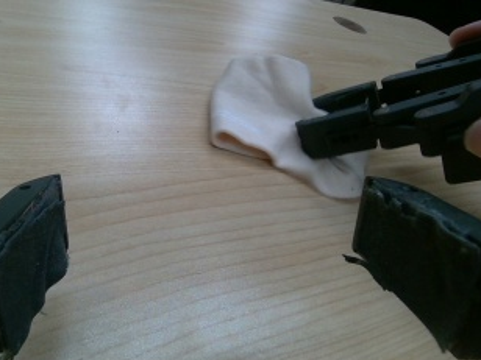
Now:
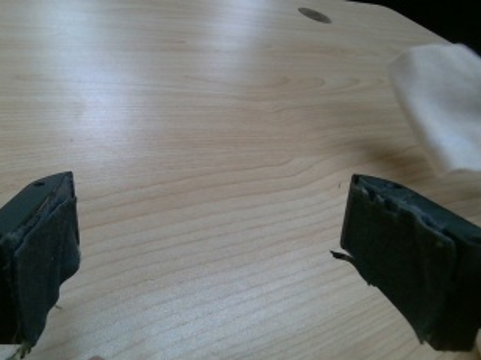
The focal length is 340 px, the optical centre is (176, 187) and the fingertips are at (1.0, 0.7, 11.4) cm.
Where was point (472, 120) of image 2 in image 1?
out of view
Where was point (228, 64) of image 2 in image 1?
[265, 68]
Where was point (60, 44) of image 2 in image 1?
[104, 38]
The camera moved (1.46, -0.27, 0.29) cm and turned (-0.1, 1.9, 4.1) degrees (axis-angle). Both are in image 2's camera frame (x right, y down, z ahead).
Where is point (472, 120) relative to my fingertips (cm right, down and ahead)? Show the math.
Match in image 1: out of view, so can't triangulate
Depth ~ 19.7 cm
Right of the camera ~ 17.3 cm
Down from the camera ~ -3.9 cm
From the fingertips = (right, down, depth) - fingertips = (17.3, -3.9, 19.7) - (1.0, 0.7, 11.4) = (16.3, -4.6, 8.3) cm
Would closing now pinch that exact spot? no
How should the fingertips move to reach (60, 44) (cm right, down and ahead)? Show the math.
Match in image 1: (104, 38)
Lens distortion: small, but the point shifts too little to triangulate reliably
Depth ~ 24.2 cm
Right of the camera ~ -8.4 cm
Down from the camera ~ -10.3 cm
From the fingertips = (right, down, depth) - fingertips = (-8.4, -10.3, 24.2) - (1.0, 0.7, 11.4) = (-9.4, -11.0, 12.8) cm
Would closing now pinch that exact spot? no
